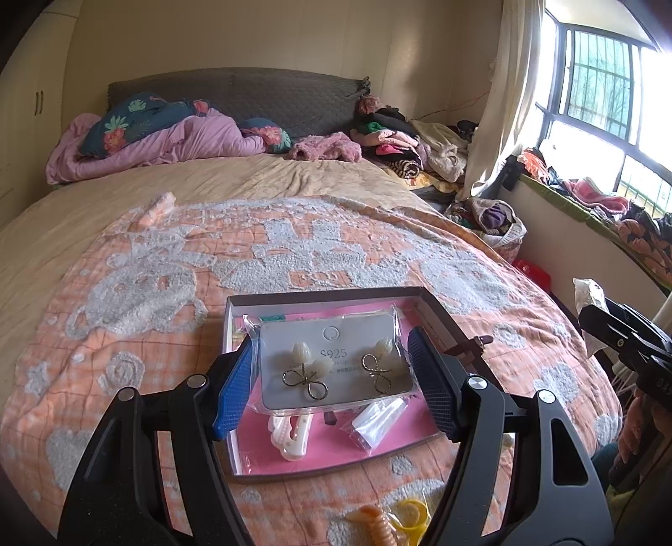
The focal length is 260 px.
**Question:** Who's farther from the camera here, pixel x=430, y=154 or pixel x=328, y=178?
**Answer:** That's pixel x=430, y=154.

**Question:** Which lies at the greater depth: pixel x=536, y=249 or pixel x=517, y=275?
**Answer:** Probably pixel x=536, y=249.

**Question:** Please report the distance between the lens and pixel x=464, y=389.
**Answer:** 70 millimeters, roughly.

**Question:** Q: distance between pixel x=536, y=249 and pixel x=464, y=389?
**Answer:** 1933 millimeters or so.

